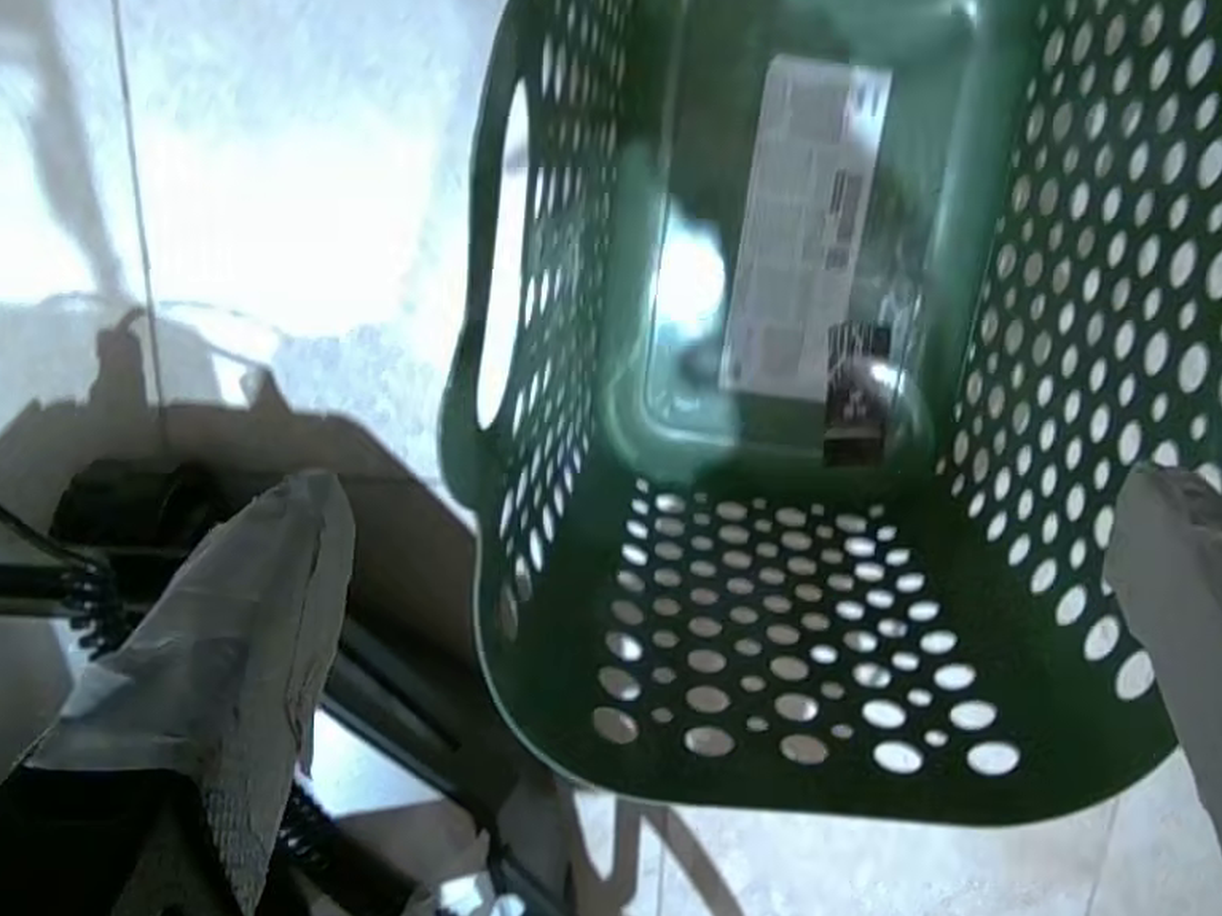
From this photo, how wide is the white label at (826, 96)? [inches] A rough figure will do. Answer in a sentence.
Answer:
To fit around the white label at (826, 96), the fingers should spread 3 inches.
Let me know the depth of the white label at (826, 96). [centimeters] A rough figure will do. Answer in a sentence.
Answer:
Relative to the camera, the white label at (826, 96) sits at a depth of 59 centimeters.
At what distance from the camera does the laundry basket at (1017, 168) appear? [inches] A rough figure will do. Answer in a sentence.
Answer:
Measured from the camera, the laundry basket at (1017, 168) is 23 inches away.
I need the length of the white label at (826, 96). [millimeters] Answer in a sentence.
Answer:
Taking its longest dimension, the white label at (826, 96) measures about 194 millimeters.
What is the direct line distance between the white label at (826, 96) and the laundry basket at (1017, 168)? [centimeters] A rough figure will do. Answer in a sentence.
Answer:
The distance of the white label at (826, 96) from the laundry basket at (1017, 168) is about 12 centimeters.
